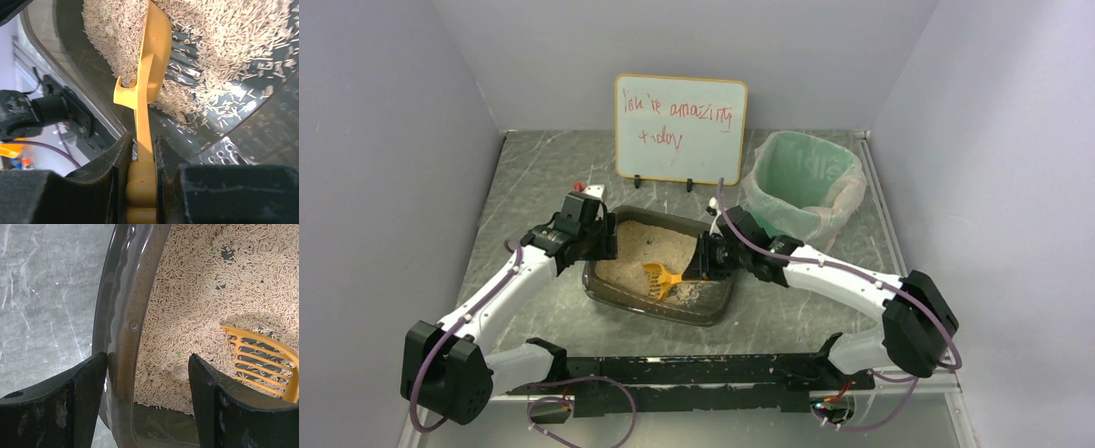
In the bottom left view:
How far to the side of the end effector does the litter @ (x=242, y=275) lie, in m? 0.102 m to the right.
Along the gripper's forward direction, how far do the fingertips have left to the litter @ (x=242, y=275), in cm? 11.5 cm.
